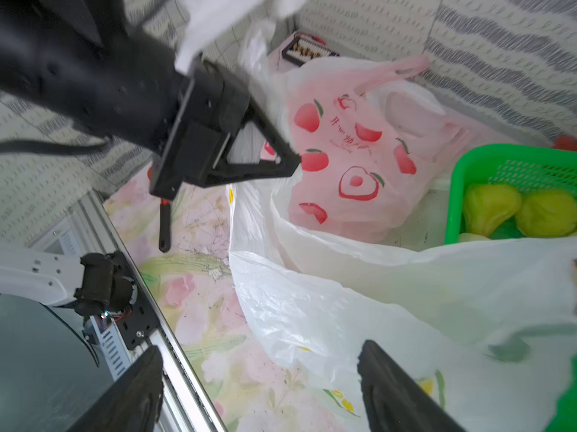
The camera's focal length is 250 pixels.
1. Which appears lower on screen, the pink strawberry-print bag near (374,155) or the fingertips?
the fingertips
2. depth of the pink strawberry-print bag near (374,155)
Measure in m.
0.424 m
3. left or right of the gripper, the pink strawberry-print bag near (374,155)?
right
